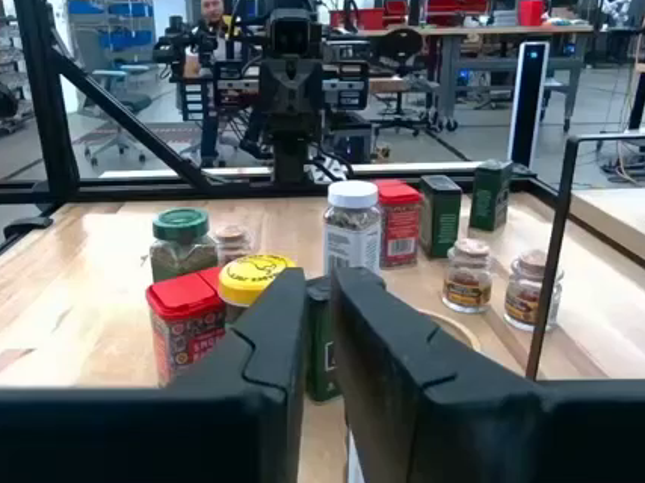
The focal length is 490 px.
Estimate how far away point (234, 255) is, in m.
0.48
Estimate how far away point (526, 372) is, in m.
0.35
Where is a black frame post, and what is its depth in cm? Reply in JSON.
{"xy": [33, 8], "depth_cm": 70.0}
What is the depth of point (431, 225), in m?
0.53
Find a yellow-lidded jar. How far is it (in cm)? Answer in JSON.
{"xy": [251, 272], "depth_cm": 28.9}
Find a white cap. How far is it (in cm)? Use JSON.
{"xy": [352, 195], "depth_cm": 43.1}
